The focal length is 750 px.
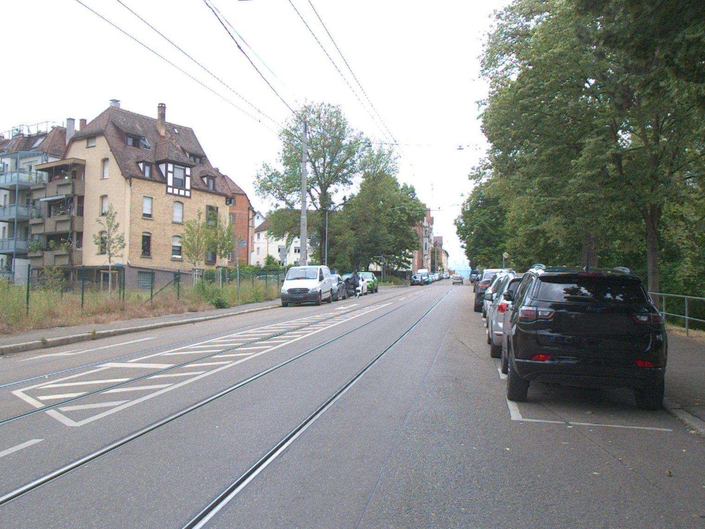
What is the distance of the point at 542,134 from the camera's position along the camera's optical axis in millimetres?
23836

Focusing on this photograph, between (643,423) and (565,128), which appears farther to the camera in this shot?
(565,128)

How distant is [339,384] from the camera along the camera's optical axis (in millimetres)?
10061

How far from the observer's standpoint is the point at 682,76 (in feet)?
44.6

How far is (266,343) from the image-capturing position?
15900mm

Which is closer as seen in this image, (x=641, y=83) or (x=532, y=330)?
(x=532, y=330)

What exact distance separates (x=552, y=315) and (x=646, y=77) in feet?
24.1

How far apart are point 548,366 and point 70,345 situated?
11788 millimetres

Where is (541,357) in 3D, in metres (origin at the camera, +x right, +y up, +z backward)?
(2.16, -1.01, -8.57)

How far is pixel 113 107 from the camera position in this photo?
6728 cm

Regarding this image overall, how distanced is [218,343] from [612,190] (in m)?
13.7

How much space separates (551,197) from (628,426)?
13999 millimetres

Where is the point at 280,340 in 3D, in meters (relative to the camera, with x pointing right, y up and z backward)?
(-1.58, -1.60, -16.43)

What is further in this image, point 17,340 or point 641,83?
point 17,340

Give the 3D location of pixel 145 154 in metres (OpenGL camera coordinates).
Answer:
(-18.43, 9.36, -65.92)

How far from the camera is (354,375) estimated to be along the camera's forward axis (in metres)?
10.8

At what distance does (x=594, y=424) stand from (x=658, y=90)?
831 cm

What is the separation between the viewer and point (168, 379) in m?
10.4

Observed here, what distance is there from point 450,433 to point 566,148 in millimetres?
16936

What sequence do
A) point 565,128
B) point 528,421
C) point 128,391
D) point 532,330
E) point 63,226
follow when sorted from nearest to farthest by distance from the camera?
point 528,421 → point 532,330 → point 128,391 → point 565,128 → point 63,226

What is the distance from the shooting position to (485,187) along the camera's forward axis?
33.1 m

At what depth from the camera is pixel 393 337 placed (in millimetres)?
17347

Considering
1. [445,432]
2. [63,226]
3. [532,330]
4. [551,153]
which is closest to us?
[445,432]
